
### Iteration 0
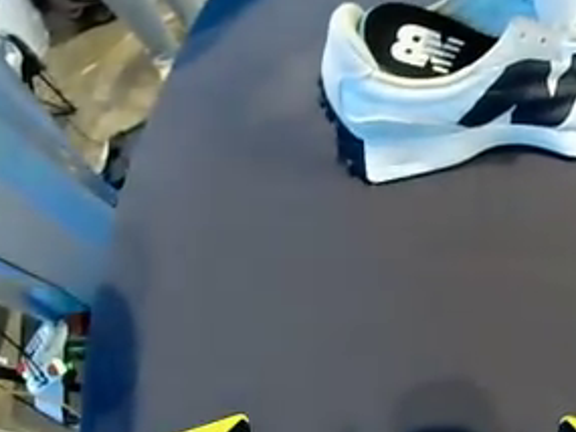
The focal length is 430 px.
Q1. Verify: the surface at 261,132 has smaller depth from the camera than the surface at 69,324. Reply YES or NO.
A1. YES


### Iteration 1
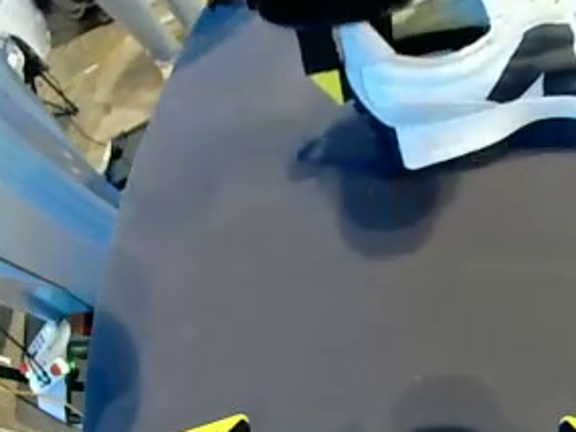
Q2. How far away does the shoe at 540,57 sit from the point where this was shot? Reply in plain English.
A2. From the lens, the shoe at 540,57 is about 21.7 cm away.

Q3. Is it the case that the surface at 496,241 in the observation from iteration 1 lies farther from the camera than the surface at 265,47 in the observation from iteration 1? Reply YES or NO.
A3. NO

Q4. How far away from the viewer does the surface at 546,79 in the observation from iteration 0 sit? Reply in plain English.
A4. The surface at 546,79 in the observation from iteration 0 lies at roughly 22.8 cm from the camera.

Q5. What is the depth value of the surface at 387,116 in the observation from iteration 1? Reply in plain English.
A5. Looking through the camera, the surface at 387,116 in the observation from iteration 1 is about 25.9 cm away.

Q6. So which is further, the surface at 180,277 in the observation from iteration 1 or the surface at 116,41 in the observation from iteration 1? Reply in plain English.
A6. In terms of distance to the camera, between the surface at 180,277 in the observation from iteration 1 and the surface at 116,41 in the observation from iteration 1 the larger belongs to the surface at 116,41 in the observation from iteration 1.

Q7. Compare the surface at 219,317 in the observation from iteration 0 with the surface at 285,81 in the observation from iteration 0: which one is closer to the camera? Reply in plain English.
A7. For the surface at 219,317 in the observation from iteration 0 versus the surface at 285,81 in the observation from iteration 0, closer to the camera is the surface at 219,317 in the observation from iteration 0.

